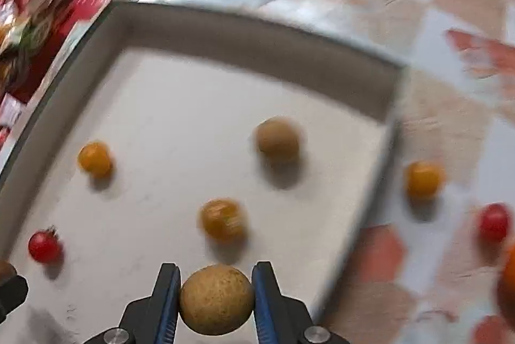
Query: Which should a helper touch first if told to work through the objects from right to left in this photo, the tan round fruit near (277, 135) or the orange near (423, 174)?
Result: the orange
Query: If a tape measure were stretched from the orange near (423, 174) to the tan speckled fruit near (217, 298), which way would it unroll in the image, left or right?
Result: left
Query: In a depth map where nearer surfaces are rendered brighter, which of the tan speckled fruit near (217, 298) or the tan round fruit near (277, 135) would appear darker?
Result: the tan round fruit
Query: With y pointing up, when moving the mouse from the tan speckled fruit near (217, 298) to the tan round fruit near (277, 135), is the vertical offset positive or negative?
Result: positive
